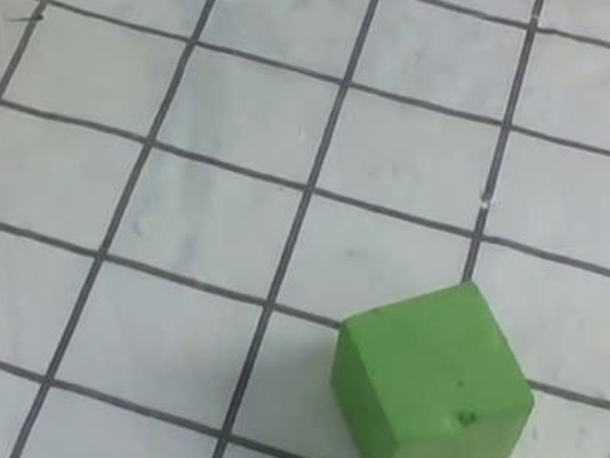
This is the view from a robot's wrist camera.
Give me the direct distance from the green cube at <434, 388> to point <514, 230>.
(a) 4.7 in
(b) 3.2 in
b
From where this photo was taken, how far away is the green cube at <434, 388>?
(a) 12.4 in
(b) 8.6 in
a
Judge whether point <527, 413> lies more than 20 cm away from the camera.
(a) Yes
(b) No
a
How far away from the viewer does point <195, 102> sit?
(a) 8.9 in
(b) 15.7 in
b
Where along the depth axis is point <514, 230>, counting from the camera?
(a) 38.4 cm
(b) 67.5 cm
a
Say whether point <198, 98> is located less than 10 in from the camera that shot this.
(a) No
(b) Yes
a
